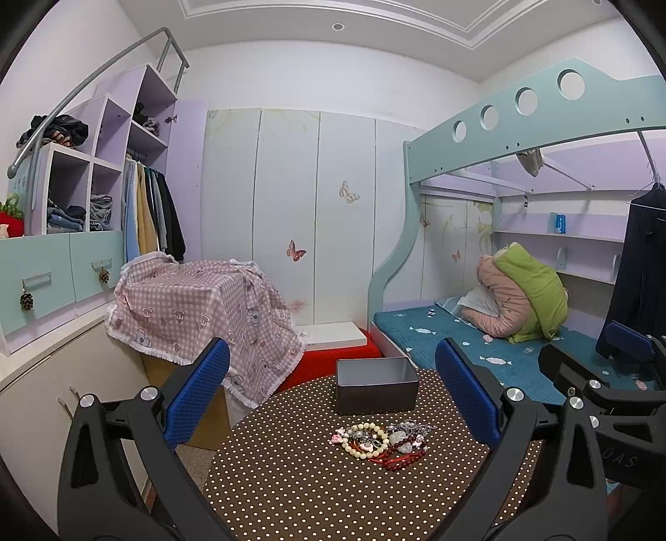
How much distance separates the camera from the surface at (482,226)? Use m.
Approx. 1.86 m
Distance of the surface at (310,66) from the lens? Use m.
Approx. 1.44 m
Estimate depth: the surface at (430,60). Use m.
Approx. 1.57 m
camera-to-surface at (267,182) minus camera-to-surface at (487,326)? Use m.
Approx. 0.22 m
How far off is the surface at (358,115) from whoever took this picture? Use m.
Approx. 1.57 m
How far back from the lens is the surface at (515,203)? Use m.
Approx. 1.64 m
